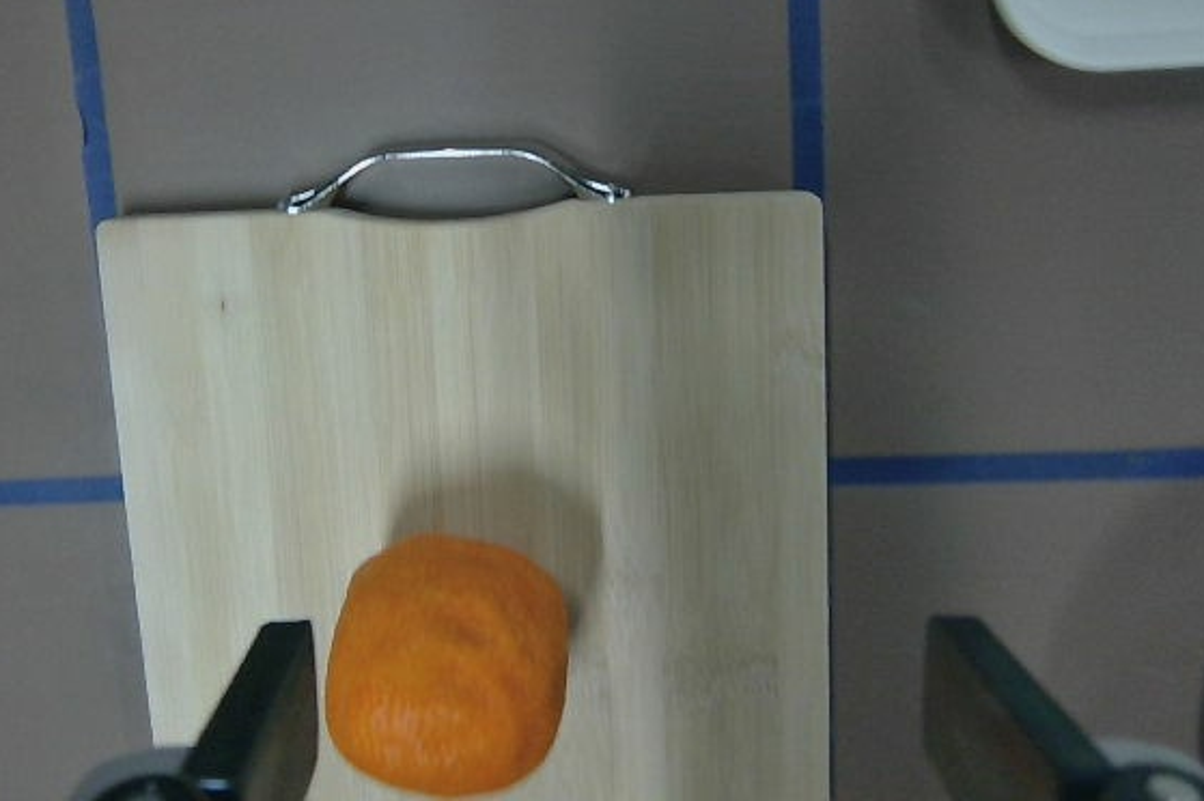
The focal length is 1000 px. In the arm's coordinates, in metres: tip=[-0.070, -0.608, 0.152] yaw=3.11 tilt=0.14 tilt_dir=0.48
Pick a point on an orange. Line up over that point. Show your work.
Orange: pixel (449, 644)
Where the gripper would land: (635, 386)
Offset right in the picture ≈ -0.050 m
Offset up in the picture ≈ -0.063 m
Picture right, in the arm's axes = (cos(yaw), sin(yaw)) = (cos(3.11), sin(3.11)) = (-1.000, 0.032)
Picture up, in the arm's axes = (-sin(yaw), cos(yaw)) = (-0.032, -1.000)
Move = offset right × picture right + offset up × picture up = -0.050 × (-1.000, 0.032) + (-0.063) × (-0.032, -1.000) = (0.052, 0.061) m
Target = tip + move = (-0.070, -0.608) + (0.052, 0.061) = (-0.018, -0.547) m
Distance to move = √(0.052² + 0.061²) = 0.080 m
Already lined up (within 0.02 m)? 0.080 ≥ 0.02, so no
